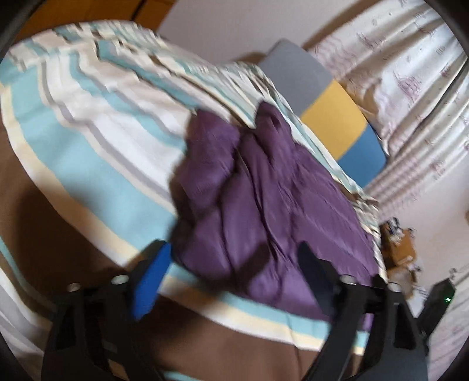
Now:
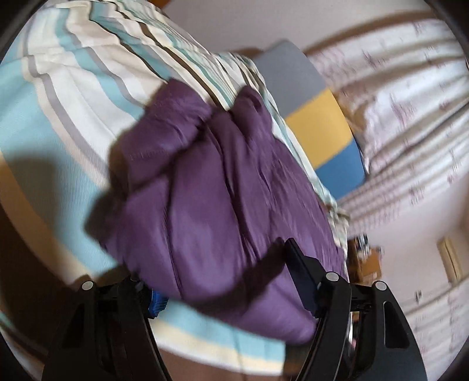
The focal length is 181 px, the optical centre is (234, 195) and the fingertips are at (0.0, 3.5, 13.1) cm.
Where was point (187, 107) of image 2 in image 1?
[220, 137]
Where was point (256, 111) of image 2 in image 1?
[276, 129]
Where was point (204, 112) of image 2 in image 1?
[234, 138]
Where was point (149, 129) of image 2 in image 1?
[199, 165]
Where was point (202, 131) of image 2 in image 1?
[236, 159]
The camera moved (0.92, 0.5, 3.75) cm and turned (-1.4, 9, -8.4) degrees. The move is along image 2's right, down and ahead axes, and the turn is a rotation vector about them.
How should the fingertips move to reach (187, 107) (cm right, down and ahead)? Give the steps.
Same point in image 1: (220, 137)
Lens distortion: too large to triangulate
Depth by eye ≈ 15.1 cm
Right of the camera ≈ -4.4 cm
Down from the camera ≈ -8.2 cm
From the fingertips = (right, down, depth) − fingertips = (-4.4, -8.2, 15.1) − (0.0, 3.5, 13.1) = (-4.4, -11.7, 2.0) cm
If I closed now, would that point be between the fingertips? no
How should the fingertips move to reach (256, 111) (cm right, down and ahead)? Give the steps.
Same point in image 1: (276, 129)
Lens distortion: too large to triangulate
Depth by eye ≈ 17.0 cm
Right of the camera ≈ 2.3 cm
Down from the camera ≈ -8.6 cm
From the fingertips = (right, down, depth) − fingertips = (2.3, -8.6, 17.0) − (0.0, 3.5, 13.1) = (2.3, -12.1, 3.9) cm
If I closed now, would that point be between the fingertips? no
